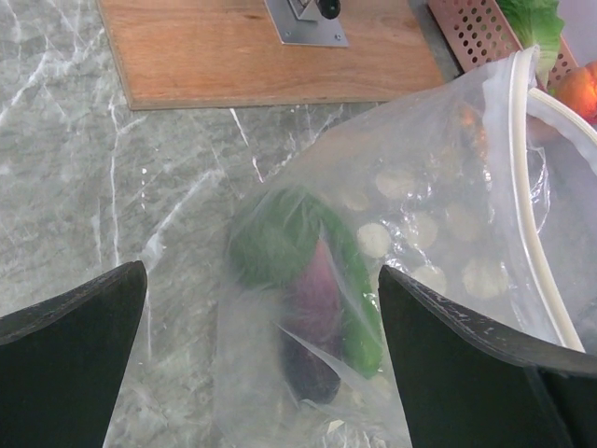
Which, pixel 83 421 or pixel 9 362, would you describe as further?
pixel 83 421

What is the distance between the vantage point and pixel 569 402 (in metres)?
0.055

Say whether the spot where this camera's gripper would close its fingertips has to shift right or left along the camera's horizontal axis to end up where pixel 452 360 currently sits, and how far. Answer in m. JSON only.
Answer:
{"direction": "right", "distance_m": 0.047}

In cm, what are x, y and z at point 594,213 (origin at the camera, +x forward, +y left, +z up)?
(22.0, -15.7, 0.6)

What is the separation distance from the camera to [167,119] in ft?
1.099

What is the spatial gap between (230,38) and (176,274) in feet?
0.773

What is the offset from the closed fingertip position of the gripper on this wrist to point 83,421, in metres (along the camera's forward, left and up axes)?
(-0.049, 0.042, -0.033)

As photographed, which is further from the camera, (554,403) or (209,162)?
(209,162)

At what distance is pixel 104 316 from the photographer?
111 millimetres

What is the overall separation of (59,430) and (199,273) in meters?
0.221

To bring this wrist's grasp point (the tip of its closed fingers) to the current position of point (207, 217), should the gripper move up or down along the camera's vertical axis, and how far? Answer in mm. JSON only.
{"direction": "up", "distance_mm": 23}

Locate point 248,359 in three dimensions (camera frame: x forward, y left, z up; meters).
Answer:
(0.307, 0.039, -0.104)

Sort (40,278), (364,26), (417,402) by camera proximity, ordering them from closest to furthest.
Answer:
1. (417,402)
2. (40,278)
3. (364,26)

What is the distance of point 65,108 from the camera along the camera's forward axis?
0.291 m

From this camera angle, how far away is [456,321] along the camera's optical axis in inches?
3.71

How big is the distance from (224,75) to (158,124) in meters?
0.082

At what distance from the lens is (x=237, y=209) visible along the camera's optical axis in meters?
0.345

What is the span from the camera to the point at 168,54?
341 mm

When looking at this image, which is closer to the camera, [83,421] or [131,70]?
[83,421]

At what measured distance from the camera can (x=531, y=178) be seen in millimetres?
242

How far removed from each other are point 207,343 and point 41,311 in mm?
213

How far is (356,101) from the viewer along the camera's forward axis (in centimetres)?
47.4

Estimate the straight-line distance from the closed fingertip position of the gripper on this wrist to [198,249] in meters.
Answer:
0.177

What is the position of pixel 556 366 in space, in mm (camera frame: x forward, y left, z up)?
(64, -40, -22)

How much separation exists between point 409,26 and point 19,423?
629 millimetres

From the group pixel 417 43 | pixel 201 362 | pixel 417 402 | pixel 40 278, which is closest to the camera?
pixel 417 402

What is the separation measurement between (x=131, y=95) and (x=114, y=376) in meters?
0.254
